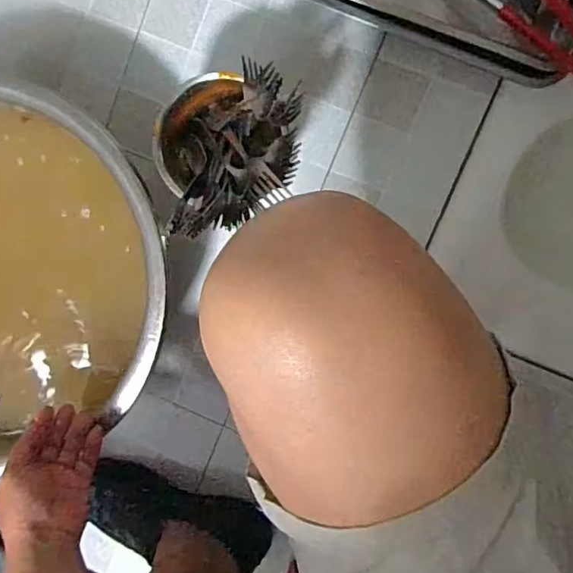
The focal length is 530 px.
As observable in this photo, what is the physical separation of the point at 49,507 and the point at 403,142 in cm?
56.9

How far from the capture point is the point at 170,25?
0.651m

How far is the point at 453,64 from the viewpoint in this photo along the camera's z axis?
25.19 inches

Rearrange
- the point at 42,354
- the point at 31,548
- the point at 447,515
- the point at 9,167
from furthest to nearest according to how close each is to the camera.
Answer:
the point at 42,354 > the point at 9,167 > the point at 31,548 > the point at 447,515

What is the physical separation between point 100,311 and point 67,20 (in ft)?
1.293

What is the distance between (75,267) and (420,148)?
482mm

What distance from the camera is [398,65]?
64.9 centimetres

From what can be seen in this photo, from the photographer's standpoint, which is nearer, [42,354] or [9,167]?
[9,167]

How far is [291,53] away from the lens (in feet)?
2.109

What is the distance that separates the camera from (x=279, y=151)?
1.724ft

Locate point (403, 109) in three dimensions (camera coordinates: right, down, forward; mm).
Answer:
(144, -229, 668)

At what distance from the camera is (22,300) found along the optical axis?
2.257 feet

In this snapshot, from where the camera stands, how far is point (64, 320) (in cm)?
71.1

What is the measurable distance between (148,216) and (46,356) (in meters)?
0.281

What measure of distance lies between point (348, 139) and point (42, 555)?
0.557m

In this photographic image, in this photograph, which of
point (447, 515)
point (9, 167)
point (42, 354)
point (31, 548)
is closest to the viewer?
point (447, 515)

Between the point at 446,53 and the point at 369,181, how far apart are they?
17.9 centimetres

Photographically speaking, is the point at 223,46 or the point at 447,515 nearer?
the point at 447,515

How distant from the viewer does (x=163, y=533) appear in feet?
2.271

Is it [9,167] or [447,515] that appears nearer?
[447,515]

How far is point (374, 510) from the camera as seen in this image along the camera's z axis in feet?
0.865

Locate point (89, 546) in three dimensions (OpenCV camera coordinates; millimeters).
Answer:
(-288, 366, 785)

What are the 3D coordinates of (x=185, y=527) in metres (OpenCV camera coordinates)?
(-0.135, 0.304, 0.710)
